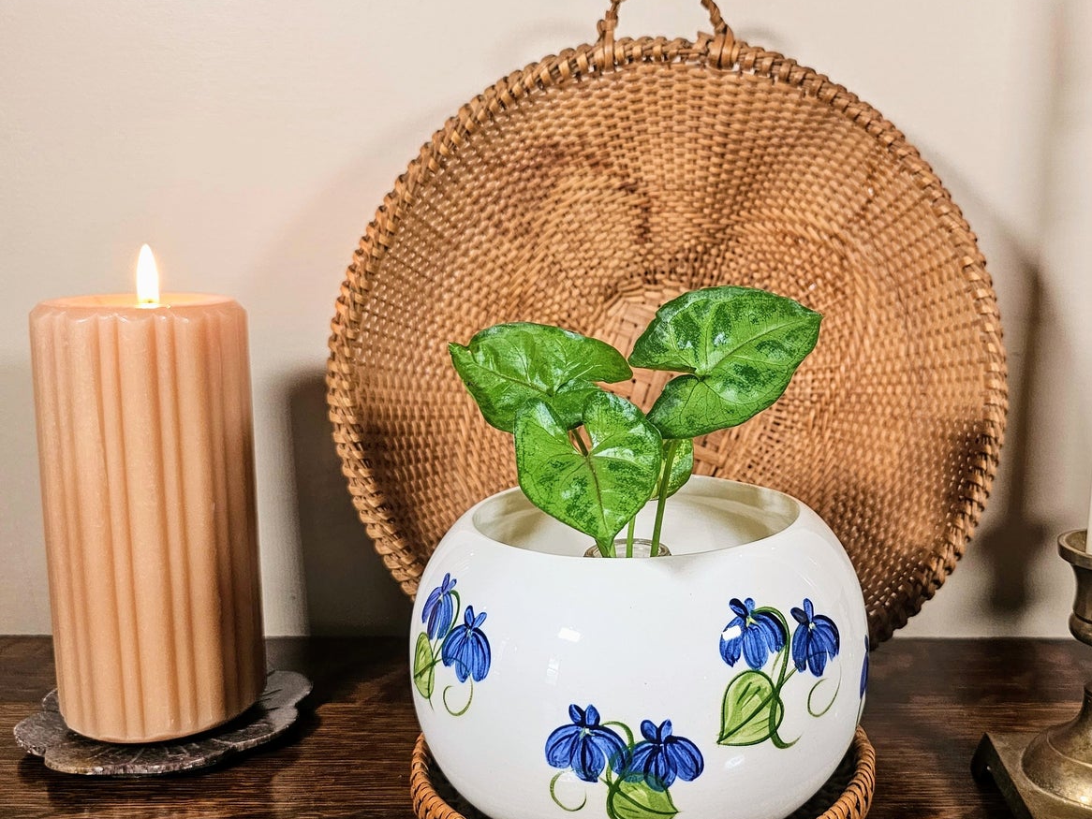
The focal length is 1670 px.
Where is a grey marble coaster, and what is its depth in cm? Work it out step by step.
Location: (170, 752)
Endpoints: (22, 748), (298, 715)
Apparent span = sqrt((298 - 22)^2 + (748 - 715)^2) = 278 px
Actual span ≈ 9.8 cm
Depth = focal length * actual span / apparent span = 1670 * 9.8 / 278 = 58.9 cm
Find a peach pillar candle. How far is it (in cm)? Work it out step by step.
Location: (147, 510)
Endpoints: (142, 252), (160, 737)
Apparent span = sqrt((160 - 142)^2 + (737 - 252)^2) = 485 px
Actual span ≈ 16.8 cm
Depth = focal length * actual span / apparent span = 1670 * 16.8 / 485 = 57.8 cm
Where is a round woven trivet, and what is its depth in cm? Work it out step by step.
Location: (664, 228)
Endpoints: (361, 241), (999, 345)
Apparent span = sqrt((999 - 361)^2 + (345 - 241)^2) = 646 px
Actual span ≈ 24.5 cm
Depth = focal length * actual span / apparent span = 1670 * 24.5 / 646 = 63.3 cm
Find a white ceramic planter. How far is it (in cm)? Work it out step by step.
Location: (640, 671)
Endpoints: (414, 685), (866, 658)
Apparent span = sqrt((866 - 414)^2 + (685 - 658)^2) = 453 px
Actual span ≈ 13.2 cm
Depth = focal length * actual span / apparent span = 1670 * 13.2 / 453 = 48.7 cm
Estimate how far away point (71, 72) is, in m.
0.684
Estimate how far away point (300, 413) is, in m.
0.703
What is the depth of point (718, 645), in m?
0.477
